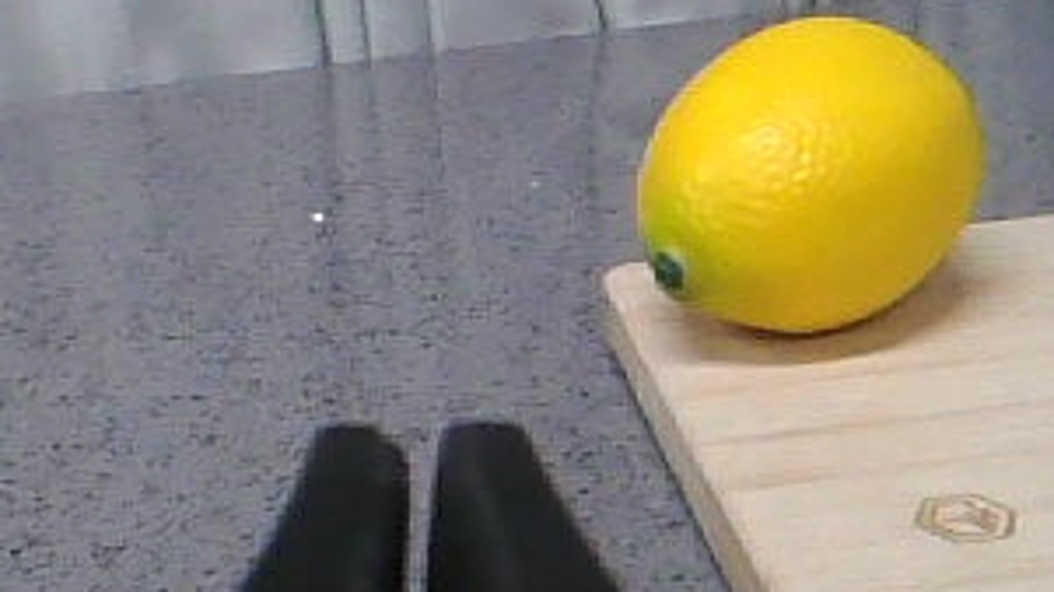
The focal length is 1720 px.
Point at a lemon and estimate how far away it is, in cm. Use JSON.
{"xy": [814, 162], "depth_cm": 35.9}
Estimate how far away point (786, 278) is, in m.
0.36
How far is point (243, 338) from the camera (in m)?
0.46
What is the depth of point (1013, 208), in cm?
50.2
